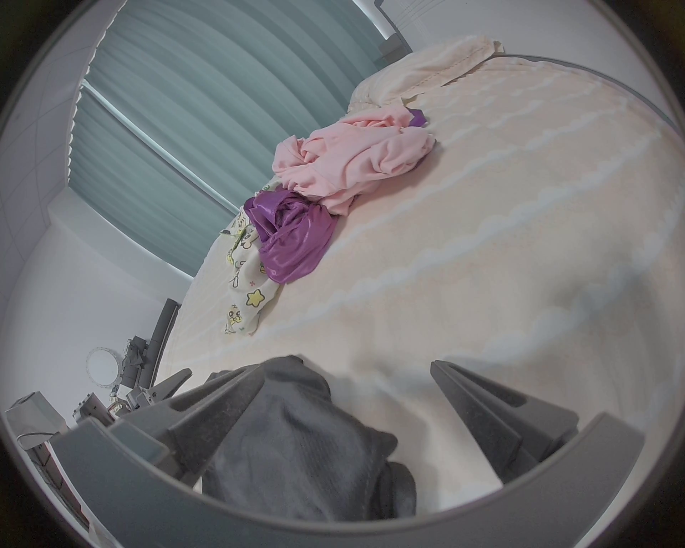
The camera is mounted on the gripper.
Point (186, 161) sits deeper in the scene than point (280, 158), by 87.6 cm.
The distance from the camera to point (313, 331) exceeds that to point (391, 344) by 5.2 cm.
Between point (377, 424) and point (452, 235), the lens is nearest to point (377, 424).
Along the camera's viewing axis, point (452, 395) is 6.8 cm out.
The straight-line distance between point (391, 344) and point (186, 161) is 196.2 cm.
As the crow flies, point (452, 235) to point (377, 424) is 14.4 cm.
The distance of point (280, 158) from point (452, 395) is about 32.7 cm.
